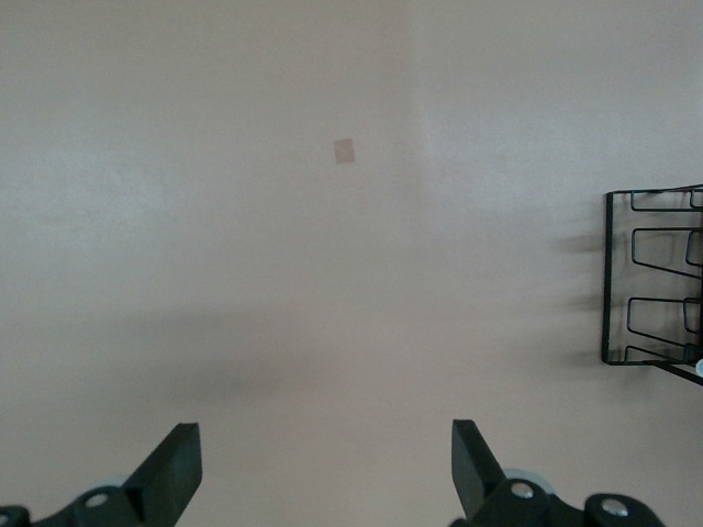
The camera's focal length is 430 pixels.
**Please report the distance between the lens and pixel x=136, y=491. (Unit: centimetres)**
11.3 centimetres.

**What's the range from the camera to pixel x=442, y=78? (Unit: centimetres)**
53.0 centimetres.

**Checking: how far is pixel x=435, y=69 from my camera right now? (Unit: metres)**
0.529 metres.

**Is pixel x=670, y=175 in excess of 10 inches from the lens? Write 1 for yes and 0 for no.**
1

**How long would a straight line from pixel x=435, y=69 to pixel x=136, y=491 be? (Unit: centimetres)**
54.1 centimetres.

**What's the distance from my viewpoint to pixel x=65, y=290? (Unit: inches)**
21.7 inches.

